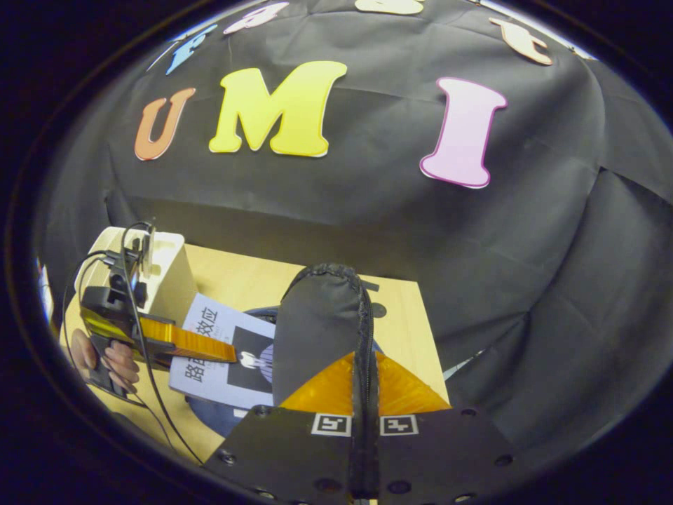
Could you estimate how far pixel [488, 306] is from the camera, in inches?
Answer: 23.0 inches.
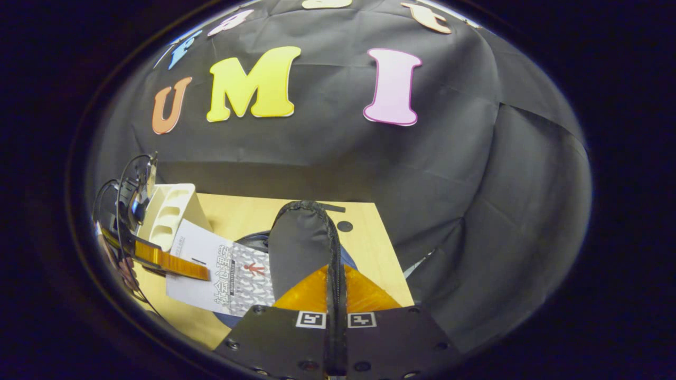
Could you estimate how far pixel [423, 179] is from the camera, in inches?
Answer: 22.3 inches.
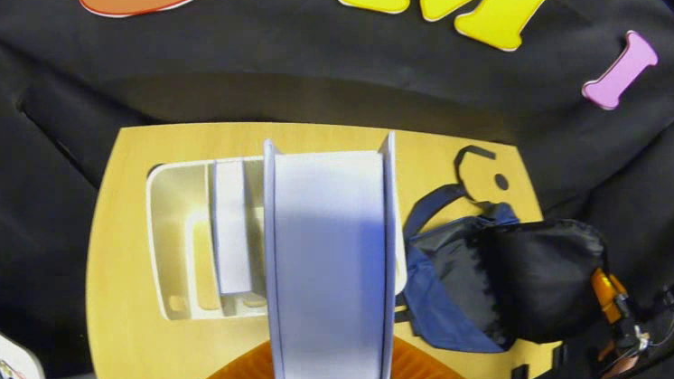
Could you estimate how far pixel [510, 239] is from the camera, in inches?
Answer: 17.1 inches.
